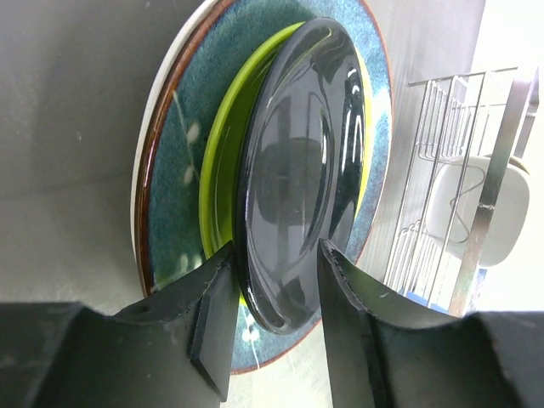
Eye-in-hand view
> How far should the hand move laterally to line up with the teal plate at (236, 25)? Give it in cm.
left by 1.6 centimetres
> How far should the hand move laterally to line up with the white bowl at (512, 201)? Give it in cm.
right by 20.5 centimetres
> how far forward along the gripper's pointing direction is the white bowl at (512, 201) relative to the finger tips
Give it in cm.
10.7 centimetres
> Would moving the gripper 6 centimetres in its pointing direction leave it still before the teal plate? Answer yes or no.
no
